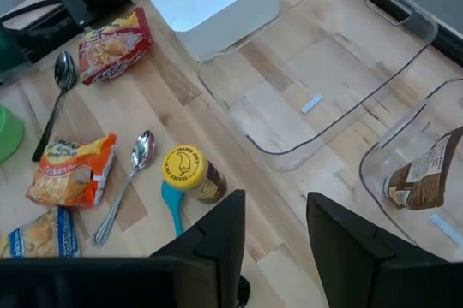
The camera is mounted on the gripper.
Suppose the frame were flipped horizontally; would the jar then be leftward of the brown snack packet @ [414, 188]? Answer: No.
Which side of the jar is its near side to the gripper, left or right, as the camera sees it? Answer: Right.
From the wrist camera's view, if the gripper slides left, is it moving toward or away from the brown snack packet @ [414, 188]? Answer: Away from.
